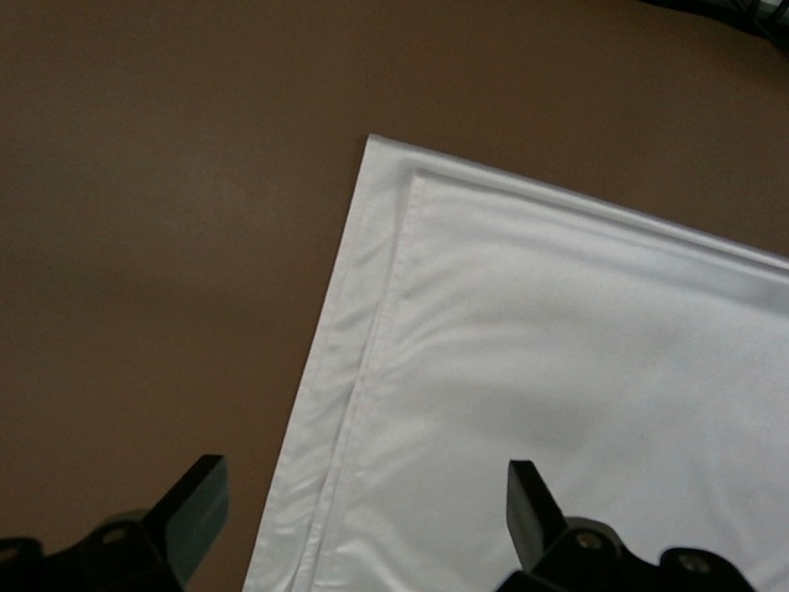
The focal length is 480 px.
<question>you're the gripper. is the cloth at <511, 317> less than 10 cm from your fingertips?</question>
<answer>Nope</answer>
